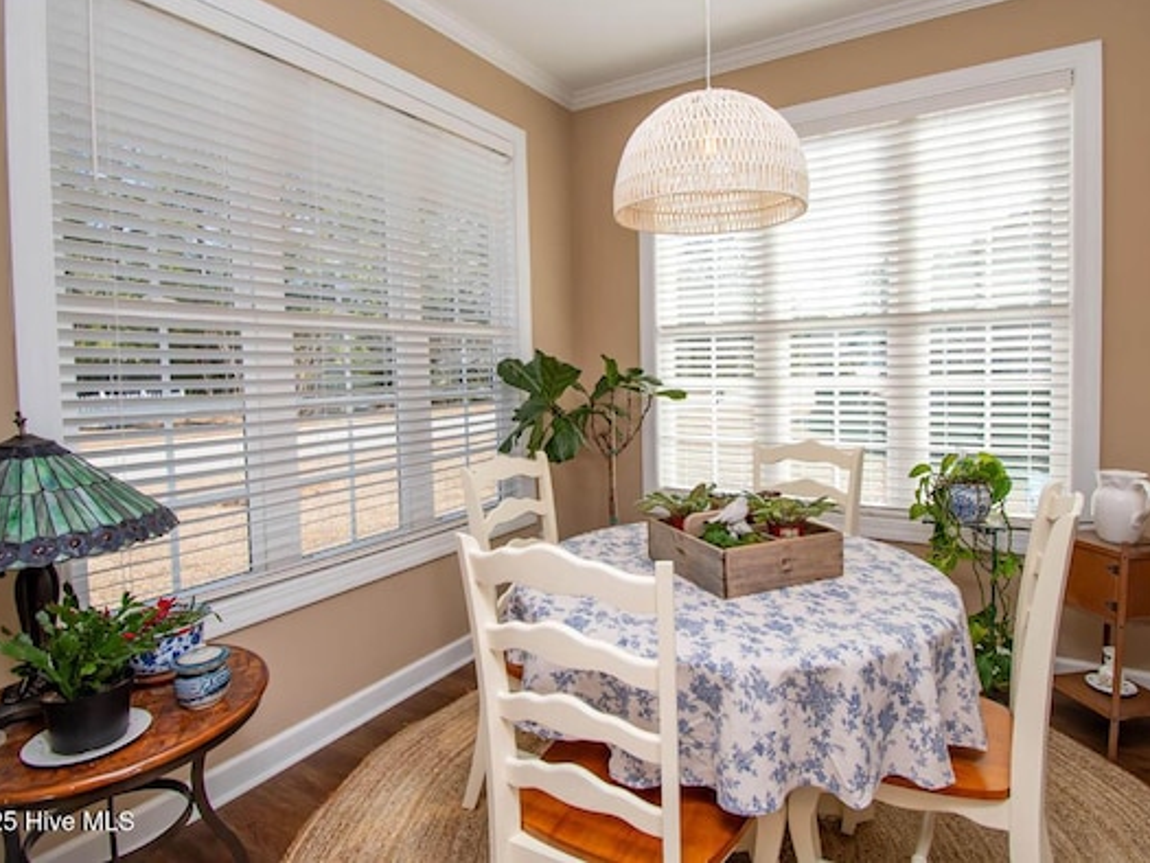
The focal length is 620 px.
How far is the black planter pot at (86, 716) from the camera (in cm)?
122.5
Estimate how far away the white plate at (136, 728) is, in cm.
123.4
